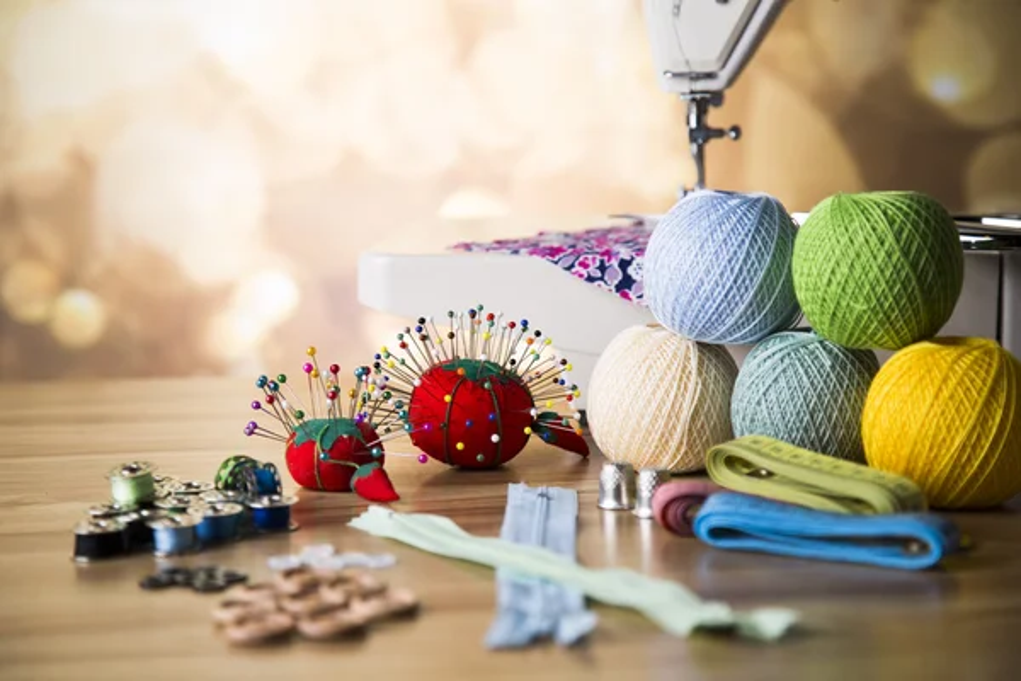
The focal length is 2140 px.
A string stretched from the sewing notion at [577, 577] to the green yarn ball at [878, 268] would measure 23.1 cm.
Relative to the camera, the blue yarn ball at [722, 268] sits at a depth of 98.6 cm.
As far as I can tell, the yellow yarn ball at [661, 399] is 99.1 cm from the camera.
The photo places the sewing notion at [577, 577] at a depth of 79.0 cm.
